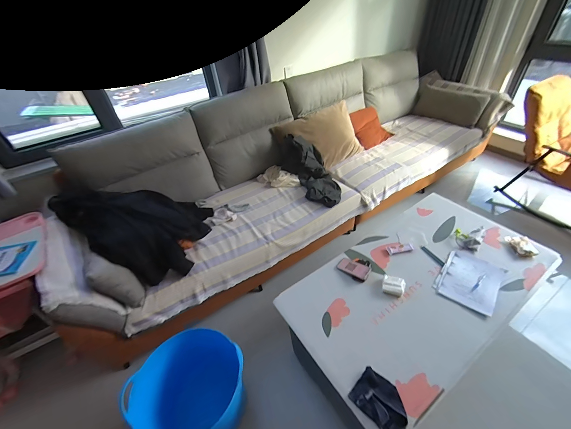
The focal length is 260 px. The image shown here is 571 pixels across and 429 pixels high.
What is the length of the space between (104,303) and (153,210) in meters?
0.47

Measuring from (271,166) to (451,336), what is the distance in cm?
150.5

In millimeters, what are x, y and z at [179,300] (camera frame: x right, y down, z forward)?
(-536, 433, 1328)

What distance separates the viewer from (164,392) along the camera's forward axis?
1119 mm

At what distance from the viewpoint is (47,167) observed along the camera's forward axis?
5.490ft

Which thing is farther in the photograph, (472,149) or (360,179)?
(472,149)

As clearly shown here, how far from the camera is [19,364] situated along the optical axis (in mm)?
1458

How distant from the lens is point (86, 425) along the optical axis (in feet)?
5.13

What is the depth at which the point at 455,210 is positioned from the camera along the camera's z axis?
61.39 inches

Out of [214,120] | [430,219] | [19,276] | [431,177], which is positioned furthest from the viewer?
[431,177]

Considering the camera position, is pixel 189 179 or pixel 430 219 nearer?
pixel 430 219

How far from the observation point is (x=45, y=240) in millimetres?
1281

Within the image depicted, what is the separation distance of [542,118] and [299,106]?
5.844 ft

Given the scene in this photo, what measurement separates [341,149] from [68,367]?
2.30 meters

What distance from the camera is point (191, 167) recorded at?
176.5cm

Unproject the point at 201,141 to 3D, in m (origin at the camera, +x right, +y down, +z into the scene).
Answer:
(-0.566, -0.493, 1.769)

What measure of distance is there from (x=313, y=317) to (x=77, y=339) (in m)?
1.15

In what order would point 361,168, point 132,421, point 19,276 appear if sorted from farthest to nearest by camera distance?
point 361,168, point 19,276, point 132,421

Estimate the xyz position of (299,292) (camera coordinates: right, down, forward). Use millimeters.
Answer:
(69, 370, 1245)

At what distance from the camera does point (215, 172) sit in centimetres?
187.1

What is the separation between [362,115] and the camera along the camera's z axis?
2217 millimetres

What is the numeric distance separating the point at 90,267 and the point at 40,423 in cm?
106.9

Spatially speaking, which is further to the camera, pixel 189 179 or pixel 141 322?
pixel 189 179
